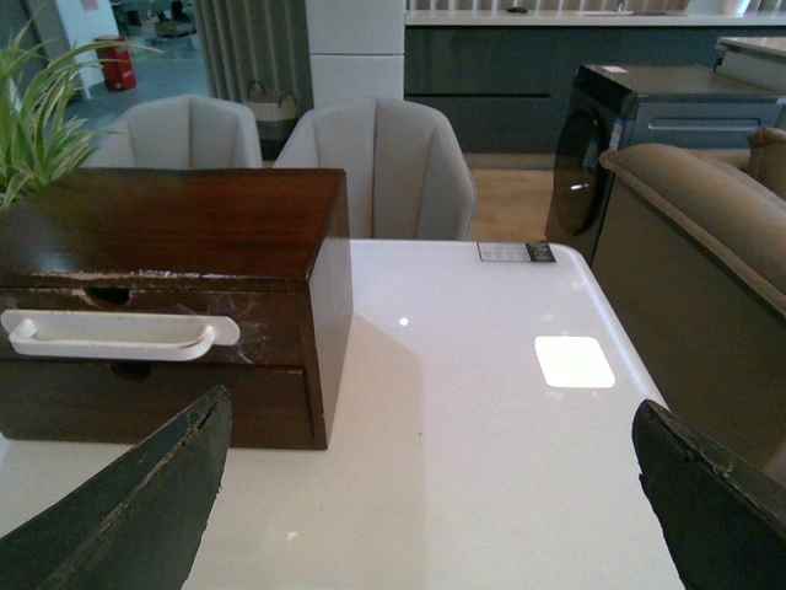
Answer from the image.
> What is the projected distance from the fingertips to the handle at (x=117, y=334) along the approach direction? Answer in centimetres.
26.9
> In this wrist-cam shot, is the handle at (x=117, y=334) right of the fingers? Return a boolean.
false
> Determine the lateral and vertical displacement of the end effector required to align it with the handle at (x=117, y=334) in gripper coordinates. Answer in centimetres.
left 24.5 and down 16.4
